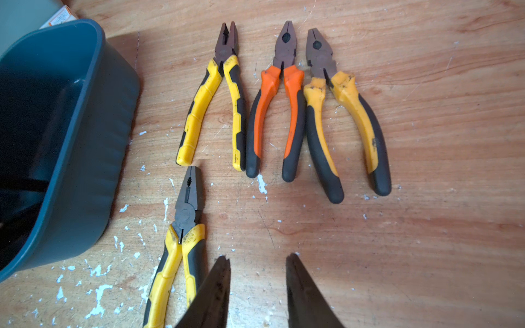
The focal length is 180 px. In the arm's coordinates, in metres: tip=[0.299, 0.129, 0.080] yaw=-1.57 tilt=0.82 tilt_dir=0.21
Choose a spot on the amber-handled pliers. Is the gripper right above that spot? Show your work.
Amber-handled pliers: at (184, 236)
Going straight down, the gripper lands at: (275, 251)
Gap right in the picture ≈ -0.078 m
Gap up in the picture ≈ 0.010 m
Picture right, in the arm's axes = (cos(yaw), sin(yaw)) = (cos(-1.57), sin(-1.57)) = (0.001, -1.000)
Picture up, in the arm's axes = (-sin(yaw), cos(yaw)) = (1.000, 0.001)
Move = gap right × picture right + gap up × picture up = -0.078 × (0.001, -1.000) + 0.010 × (1.000, 0.001) = (0.010, 0.078) m
Target = tip + move = (0.299, 0.129) + (0.010, 0.078) = (0.309, 0.207) m
Distance to move = √(0.010² + 0.078²) = 0.079 m
Lined up (within 0.02 m)? 0.079 ≥ 0.02, so no
